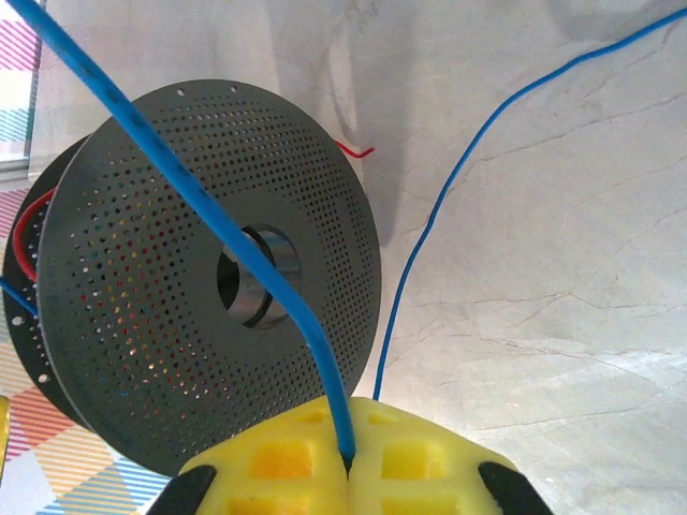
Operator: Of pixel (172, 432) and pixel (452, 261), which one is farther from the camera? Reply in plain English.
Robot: Out of pixel (452, 261) and pixel (172, 432), the one further from the camera is pixel (452, 261).
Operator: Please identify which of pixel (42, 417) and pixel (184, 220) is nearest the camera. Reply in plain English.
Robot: Comparing pixel (42, 417) and pixel (184, 220), the smaller distance from the camera belongs to pixel (184, 220).
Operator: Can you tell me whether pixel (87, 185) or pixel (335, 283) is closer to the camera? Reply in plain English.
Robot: Comparing how far pixel (87, 185) and pixel (335, 283) are from the camera, the nearer is pixel (87, 185).
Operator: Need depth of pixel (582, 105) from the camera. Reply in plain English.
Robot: The estimated depth of pixel (582, 105) from the camera is 19.2 cm.
